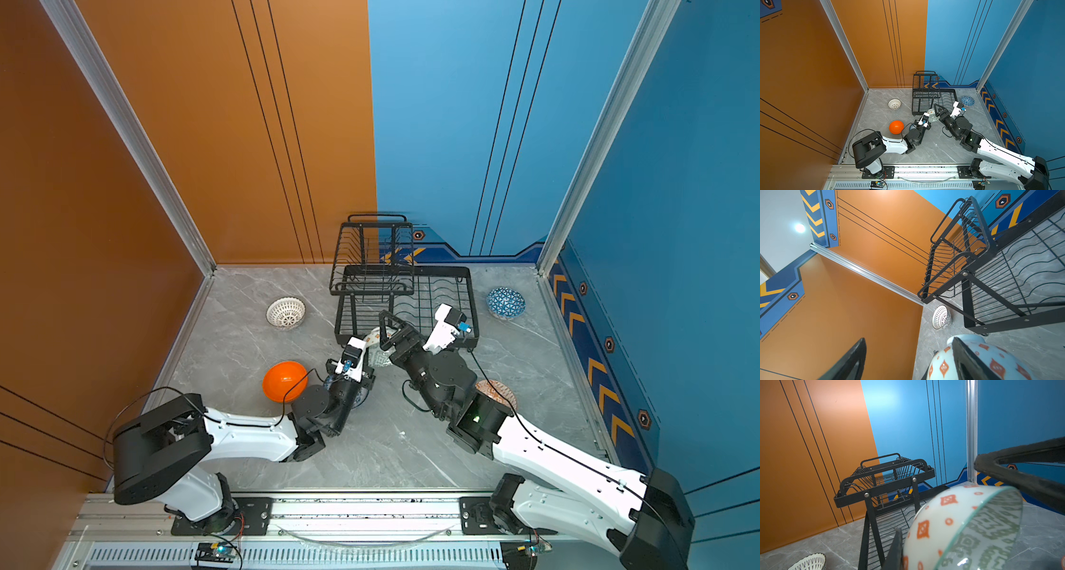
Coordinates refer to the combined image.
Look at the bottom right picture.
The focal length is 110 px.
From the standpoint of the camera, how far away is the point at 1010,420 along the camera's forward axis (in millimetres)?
497

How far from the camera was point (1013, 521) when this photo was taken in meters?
0.096

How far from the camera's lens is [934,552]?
0.052 meters

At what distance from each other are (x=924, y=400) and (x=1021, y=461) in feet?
1.975

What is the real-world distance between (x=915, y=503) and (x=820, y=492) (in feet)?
1.662

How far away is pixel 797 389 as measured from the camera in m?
0.406

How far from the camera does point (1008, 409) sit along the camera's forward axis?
49.5 cm

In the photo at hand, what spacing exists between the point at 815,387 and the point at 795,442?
0.721ft

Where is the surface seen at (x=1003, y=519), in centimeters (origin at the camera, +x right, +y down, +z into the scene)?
(8.7, 4.0, 9.8)

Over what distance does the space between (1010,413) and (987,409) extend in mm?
113

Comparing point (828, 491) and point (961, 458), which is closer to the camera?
point (828, 491)

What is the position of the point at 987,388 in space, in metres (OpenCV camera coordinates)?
(0.410, -0.415, 0.557)

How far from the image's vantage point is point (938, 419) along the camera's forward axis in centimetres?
61.6

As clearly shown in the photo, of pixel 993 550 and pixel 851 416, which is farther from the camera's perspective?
pixel 851 416

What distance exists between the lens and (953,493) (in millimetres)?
69

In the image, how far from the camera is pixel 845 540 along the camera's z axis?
1.415 feet

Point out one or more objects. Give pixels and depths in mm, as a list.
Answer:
- bowl (950, 519): 56 mm

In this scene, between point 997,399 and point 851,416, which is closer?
point 851,416
